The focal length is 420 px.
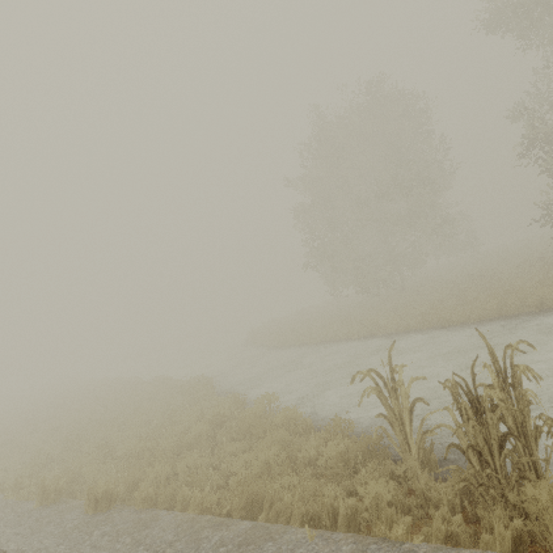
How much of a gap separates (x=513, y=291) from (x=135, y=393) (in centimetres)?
1742

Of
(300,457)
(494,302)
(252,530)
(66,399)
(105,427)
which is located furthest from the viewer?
(66,399)

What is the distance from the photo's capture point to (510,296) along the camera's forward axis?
15.2 metres

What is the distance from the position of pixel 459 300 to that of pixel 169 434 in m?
12.9

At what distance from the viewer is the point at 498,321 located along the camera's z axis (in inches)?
551

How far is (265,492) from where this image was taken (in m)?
6.71

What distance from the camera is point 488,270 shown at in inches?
996

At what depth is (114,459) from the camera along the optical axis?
12.4 metres

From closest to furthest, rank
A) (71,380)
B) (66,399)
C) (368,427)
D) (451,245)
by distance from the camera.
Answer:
1. (368,427)
2. (66,399)
3. (451,245)
4. (71,380)

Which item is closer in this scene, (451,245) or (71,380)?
(451,245)

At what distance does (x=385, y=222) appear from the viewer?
84.0ft

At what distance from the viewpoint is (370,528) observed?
5.46 metres

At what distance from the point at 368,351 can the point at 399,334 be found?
74.7 inches

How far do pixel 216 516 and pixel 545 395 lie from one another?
6.18 meters

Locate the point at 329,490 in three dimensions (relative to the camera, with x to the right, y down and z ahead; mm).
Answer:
(809, 3024, 6217)

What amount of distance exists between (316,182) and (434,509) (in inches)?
1035

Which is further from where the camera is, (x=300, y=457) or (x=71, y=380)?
(x=71, y=380)

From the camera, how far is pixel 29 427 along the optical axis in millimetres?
21808

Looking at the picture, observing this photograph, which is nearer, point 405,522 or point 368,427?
point 405,522

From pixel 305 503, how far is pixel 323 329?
18568 millimetres
